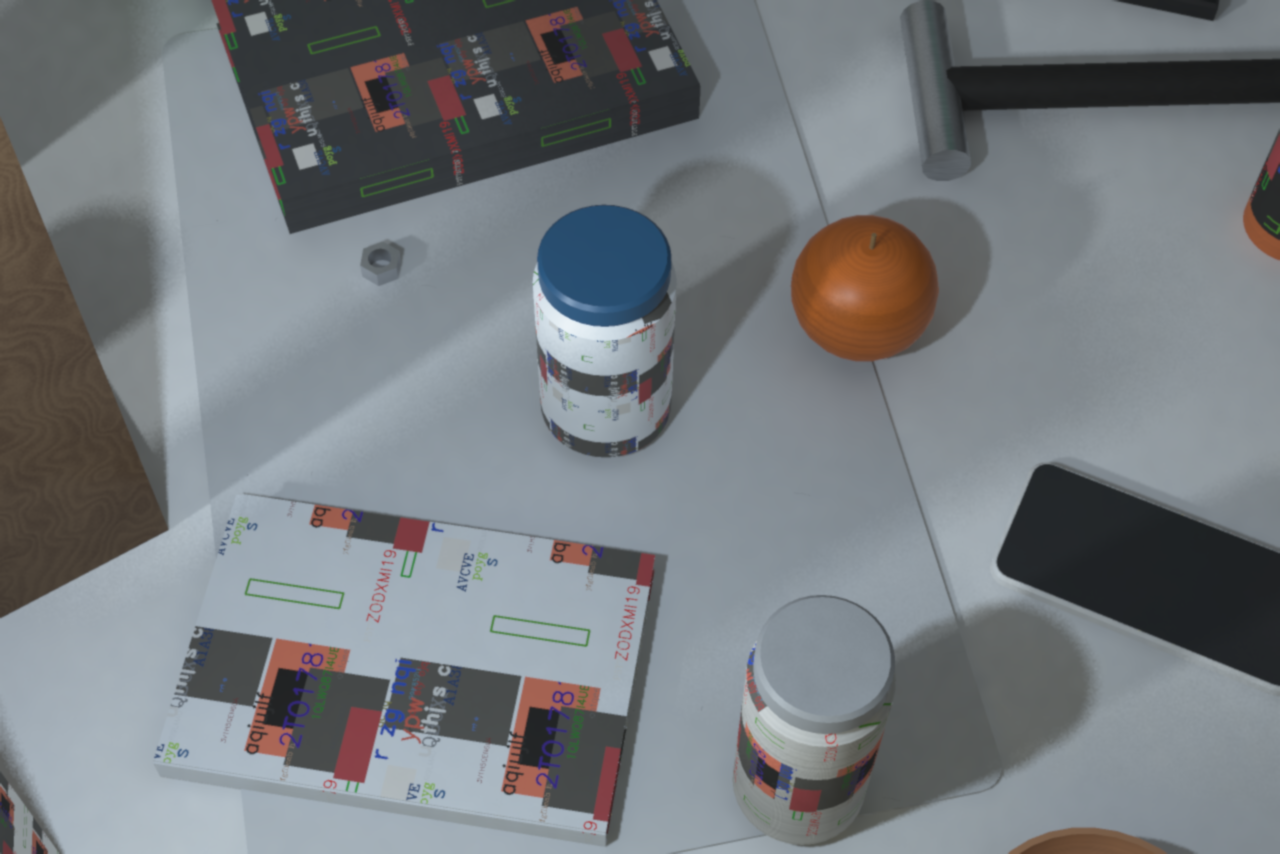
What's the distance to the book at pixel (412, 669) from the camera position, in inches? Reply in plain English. 35.3 inches from the camera.
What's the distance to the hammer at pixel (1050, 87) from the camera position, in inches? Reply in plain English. 42.6 inches from the camera.
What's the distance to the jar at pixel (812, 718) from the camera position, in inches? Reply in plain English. 29.8 inches from the camera.
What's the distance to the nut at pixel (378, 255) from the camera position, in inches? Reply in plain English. 40.8 inches from the camera.
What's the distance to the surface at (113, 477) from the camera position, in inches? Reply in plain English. 35.3 inches from the camera.
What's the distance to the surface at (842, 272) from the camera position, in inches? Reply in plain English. 37.7 inches from the camera.
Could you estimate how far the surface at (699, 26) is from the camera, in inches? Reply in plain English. Depth: 44.5 inches.
